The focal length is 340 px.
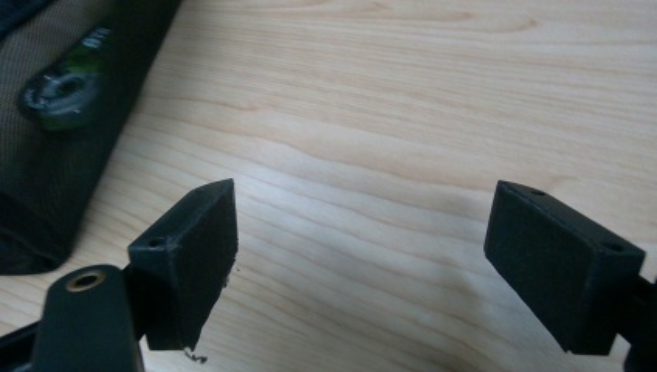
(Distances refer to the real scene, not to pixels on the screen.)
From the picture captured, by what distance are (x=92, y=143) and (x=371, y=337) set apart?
0.136m

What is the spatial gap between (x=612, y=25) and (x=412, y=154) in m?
0.130

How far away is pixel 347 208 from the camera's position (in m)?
0.131

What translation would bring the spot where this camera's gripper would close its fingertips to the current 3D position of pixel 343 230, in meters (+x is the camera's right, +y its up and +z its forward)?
(-0.003, -0.010, 0.014)

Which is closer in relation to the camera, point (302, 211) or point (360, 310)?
point (360, 310)

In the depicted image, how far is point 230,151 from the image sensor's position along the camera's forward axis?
152 millimetres

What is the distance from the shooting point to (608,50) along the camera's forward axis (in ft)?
0.525

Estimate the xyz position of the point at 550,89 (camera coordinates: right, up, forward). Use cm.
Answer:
(10.1, 4.4, 15.1)

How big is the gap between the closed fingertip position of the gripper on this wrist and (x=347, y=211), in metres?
0.018

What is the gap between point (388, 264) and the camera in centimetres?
11.8

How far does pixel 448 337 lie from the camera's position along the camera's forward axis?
0.343 ft

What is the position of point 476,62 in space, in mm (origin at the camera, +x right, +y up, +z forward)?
(73, 60, 165)

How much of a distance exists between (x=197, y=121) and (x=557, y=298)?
156 mm

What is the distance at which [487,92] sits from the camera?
154mm

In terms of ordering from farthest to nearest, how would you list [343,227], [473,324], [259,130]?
[259,130], [343,227], [473,324]

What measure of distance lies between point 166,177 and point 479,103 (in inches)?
5.65

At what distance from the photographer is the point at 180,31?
20.6 centimetres

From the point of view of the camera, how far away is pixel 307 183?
0.139 metres

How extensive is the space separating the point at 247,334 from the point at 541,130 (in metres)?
0.140

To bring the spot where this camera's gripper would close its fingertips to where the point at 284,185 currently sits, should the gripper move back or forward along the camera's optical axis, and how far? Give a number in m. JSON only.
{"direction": "forward", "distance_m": 0.027}

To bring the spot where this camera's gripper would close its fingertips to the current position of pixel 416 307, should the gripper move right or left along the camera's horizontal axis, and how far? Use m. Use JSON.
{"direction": "right", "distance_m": 0.020}

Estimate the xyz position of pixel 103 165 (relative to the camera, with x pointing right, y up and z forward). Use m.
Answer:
(-0.101, 0.009, 0.151)

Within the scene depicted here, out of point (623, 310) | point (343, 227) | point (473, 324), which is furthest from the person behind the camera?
point (343, 227)

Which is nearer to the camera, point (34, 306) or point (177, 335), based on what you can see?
point (177, 335)

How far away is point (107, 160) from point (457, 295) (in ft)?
0.519

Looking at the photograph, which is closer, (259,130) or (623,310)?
(623,310)

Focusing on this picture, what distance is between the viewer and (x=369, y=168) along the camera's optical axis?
0.139 meters
